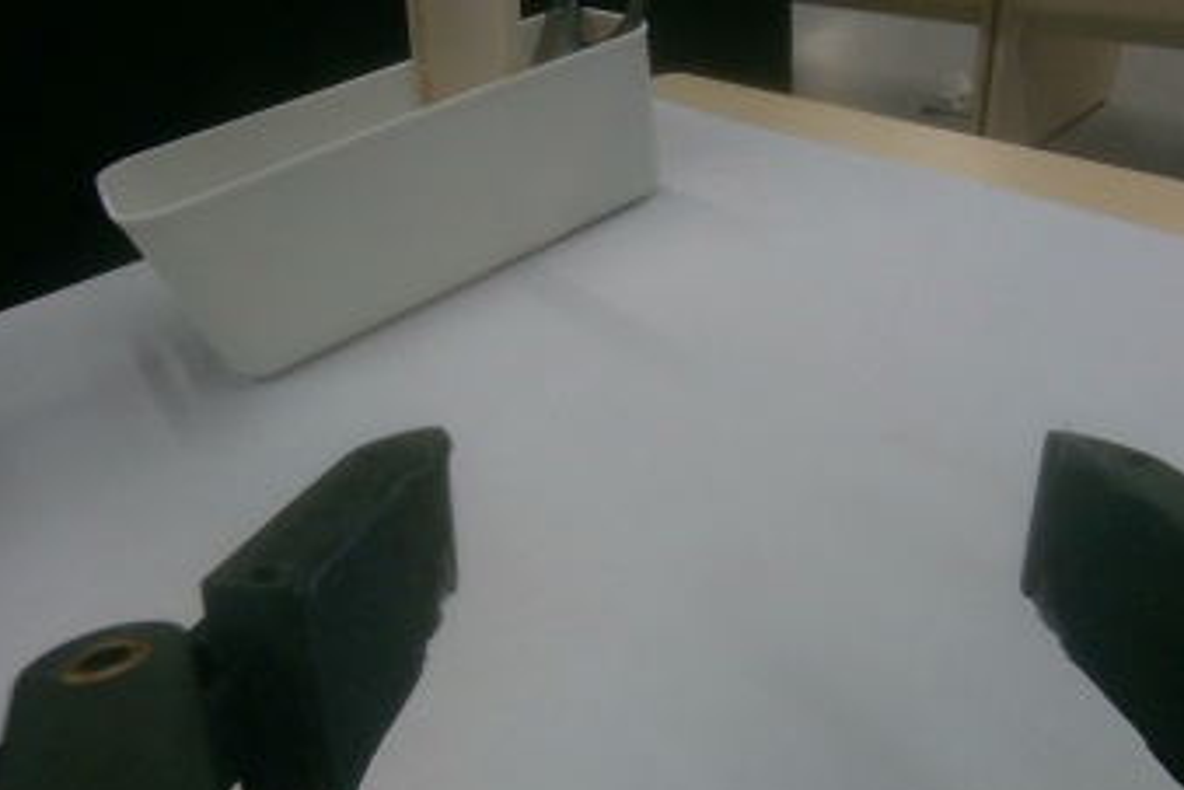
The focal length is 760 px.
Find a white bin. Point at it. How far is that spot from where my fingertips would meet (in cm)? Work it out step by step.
Where the fingertips would meet: at (729, 464), depth ≈ 11.2 cm
White bin: at (340, 204), depth ≈ 35.0 cm
Ahead = object depth − fingertip depth = 35.0 − 11.2 = 23.8 cm
Right of the fingertips ≈ -16.1 cm
Down from the fingertips ≈ -10.6 cm
Straight-line distance = √(ahead² + right² + down²) = √(23.8² + (-16.1)² + (-10.6)²) = 30.6 cm
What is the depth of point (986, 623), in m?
0.221
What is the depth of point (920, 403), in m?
0.294
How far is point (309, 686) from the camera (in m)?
0.065
